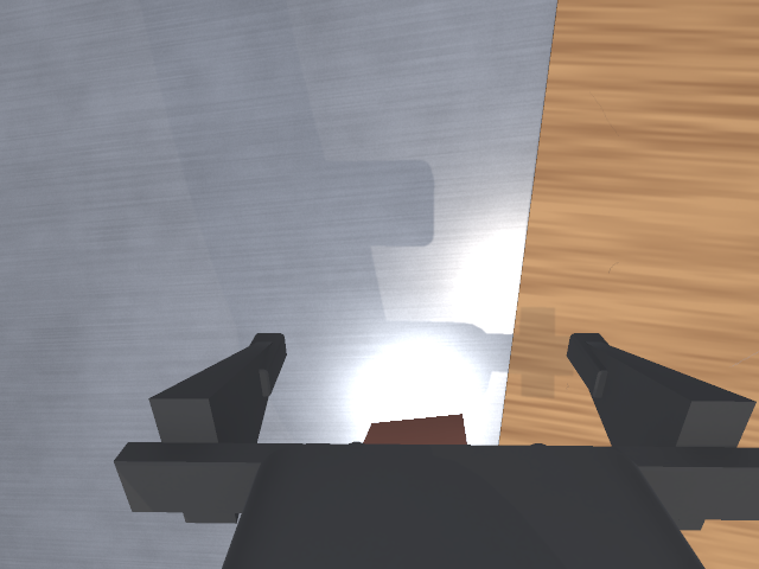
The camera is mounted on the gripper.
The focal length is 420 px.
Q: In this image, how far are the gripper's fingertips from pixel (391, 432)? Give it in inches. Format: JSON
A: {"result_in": 2.2}
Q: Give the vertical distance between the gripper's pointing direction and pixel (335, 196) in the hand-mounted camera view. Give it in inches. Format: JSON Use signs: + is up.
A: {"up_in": 1.3}
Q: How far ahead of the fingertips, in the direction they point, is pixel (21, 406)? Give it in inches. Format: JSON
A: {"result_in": 1.9}
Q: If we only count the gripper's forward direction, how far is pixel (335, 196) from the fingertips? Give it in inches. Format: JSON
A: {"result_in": 2.5}
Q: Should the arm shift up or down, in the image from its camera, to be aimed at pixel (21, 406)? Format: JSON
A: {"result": "down"}
